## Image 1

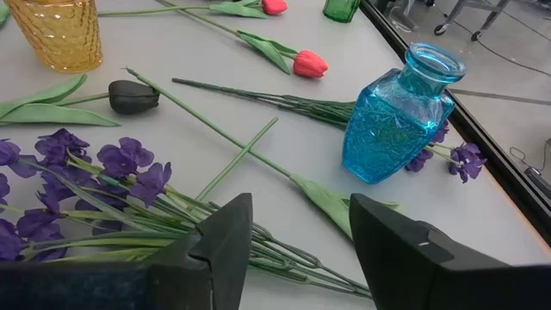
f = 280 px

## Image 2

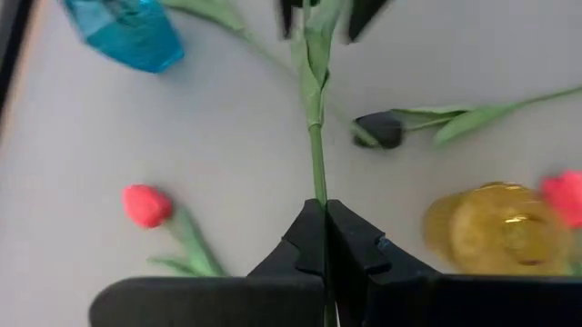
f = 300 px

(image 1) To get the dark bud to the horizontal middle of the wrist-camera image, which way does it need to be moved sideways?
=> right
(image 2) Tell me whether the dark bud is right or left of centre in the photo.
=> right
